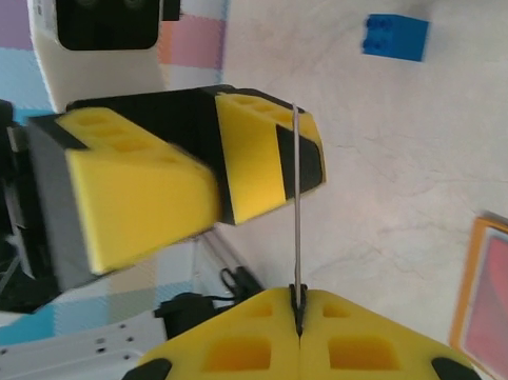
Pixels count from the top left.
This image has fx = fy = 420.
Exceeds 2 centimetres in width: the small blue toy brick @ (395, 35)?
Yes.
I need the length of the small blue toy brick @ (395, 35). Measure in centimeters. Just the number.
4.7
